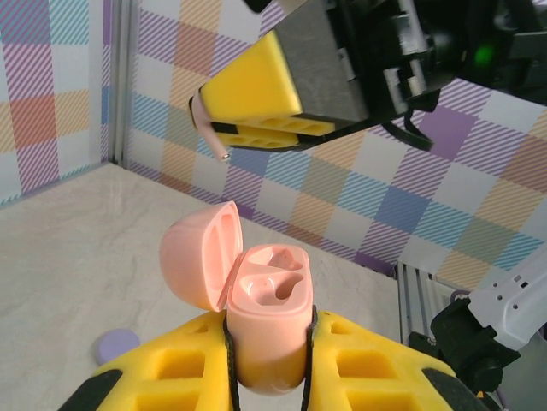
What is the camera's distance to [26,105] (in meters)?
0.59

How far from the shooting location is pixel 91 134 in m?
0.77

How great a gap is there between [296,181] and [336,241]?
0.570 feet

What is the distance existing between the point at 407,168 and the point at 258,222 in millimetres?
363

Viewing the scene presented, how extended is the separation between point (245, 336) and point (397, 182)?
0.68 metres

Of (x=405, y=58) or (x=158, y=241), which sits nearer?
(x=405, y=58)

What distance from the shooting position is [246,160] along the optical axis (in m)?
0.78

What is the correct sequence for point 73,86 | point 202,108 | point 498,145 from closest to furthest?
point 202,108
point 498,145
point 73,86

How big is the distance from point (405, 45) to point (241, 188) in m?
0.68

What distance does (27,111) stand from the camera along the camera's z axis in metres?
0.59

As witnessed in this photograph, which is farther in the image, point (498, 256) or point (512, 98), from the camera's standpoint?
point (498, 256)

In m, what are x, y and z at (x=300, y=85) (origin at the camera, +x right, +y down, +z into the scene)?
(0.013, -0.050, 0.137)

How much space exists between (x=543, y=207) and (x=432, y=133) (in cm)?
25.3

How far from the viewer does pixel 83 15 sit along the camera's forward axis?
2.071ft

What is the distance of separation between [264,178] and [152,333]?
1.429 ft

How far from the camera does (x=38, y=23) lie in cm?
55.6

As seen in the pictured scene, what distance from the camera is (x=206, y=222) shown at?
0.277 feet

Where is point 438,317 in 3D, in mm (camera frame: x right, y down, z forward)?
(227, 148, 446)

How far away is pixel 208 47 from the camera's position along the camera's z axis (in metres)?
0.70

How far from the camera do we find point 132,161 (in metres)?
0.87

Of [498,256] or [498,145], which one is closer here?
[498,145]

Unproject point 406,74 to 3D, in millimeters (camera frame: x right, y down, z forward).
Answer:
(67, -64, 161)

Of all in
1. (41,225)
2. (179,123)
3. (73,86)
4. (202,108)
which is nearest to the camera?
(202,108)
